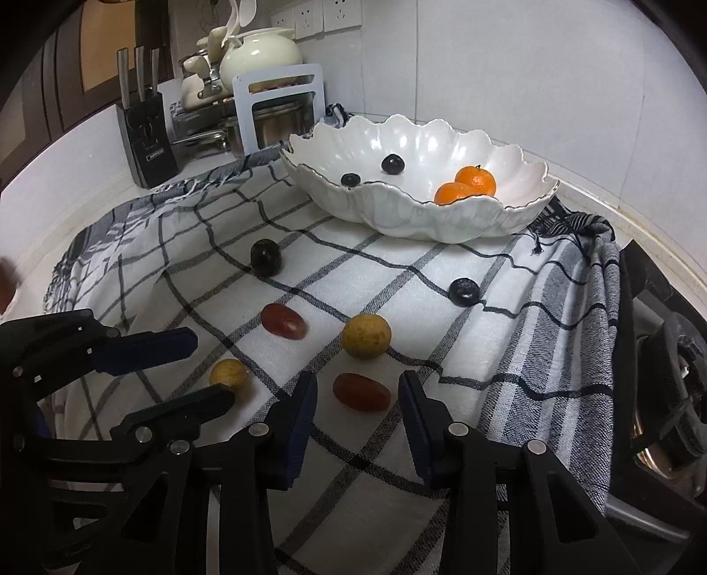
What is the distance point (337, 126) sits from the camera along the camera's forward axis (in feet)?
1.31

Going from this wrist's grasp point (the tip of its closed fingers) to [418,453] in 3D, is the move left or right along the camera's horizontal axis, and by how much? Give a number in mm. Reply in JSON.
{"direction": "right", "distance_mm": 19}

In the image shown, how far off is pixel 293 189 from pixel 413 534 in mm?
348

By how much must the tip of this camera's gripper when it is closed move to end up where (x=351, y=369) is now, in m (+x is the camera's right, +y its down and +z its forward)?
(-0.005, 0.000, 0.020)

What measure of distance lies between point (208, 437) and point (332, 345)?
0.09m

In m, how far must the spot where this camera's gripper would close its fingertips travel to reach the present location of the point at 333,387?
0.02

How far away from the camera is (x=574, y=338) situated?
13.4cm

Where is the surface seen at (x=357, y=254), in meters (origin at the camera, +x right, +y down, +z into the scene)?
(0.000, -0.039, 0.216)

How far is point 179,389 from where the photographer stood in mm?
138

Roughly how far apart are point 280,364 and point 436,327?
9.7cm

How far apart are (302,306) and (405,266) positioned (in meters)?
0.08

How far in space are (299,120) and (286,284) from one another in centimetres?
40.3

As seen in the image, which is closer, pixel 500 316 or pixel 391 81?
pixel 500 316

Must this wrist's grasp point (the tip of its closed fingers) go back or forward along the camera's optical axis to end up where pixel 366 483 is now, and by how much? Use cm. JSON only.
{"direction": "back", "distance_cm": 2.2}

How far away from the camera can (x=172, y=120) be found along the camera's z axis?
45.7 cm

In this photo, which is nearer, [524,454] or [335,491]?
[524,454]

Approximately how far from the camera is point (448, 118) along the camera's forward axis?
0.33 m

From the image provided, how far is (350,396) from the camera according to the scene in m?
0.13

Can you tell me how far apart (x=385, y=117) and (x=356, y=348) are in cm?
43.2

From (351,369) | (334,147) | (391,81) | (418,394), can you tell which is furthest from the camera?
(391,81)

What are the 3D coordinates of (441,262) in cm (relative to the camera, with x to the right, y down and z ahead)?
(6.5, -3.2, 20.4)

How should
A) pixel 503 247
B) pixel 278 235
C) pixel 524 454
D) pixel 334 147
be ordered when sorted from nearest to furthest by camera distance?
pixel 524 454 → pixel 503 247 → pixel 278 235 → pixel 334 147

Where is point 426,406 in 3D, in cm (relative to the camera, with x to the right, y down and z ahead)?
(2.5, 3.7, 9.2)

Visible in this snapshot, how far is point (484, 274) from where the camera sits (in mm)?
191

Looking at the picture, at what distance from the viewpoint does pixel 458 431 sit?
75 mm

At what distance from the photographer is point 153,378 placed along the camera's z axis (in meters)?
0.14

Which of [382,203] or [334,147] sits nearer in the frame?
[382,203]
